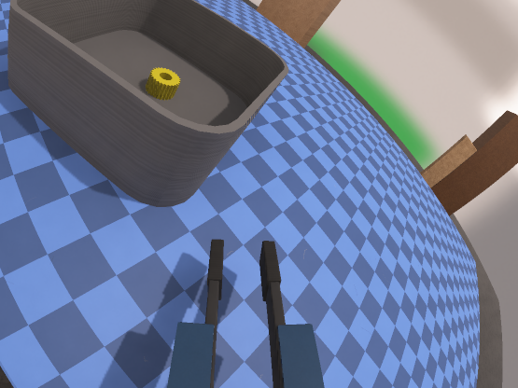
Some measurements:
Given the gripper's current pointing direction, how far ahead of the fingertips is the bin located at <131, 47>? 18.2 centimeters
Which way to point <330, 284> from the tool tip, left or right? Right
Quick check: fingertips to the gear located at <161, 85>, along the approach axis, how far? 11.6 centimeters
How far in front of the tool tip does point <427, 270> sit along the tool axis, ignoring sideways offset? 10.0 centimeters
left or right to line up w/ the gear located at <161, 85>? Left
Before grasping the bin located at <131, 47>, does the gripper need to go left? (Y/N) Y
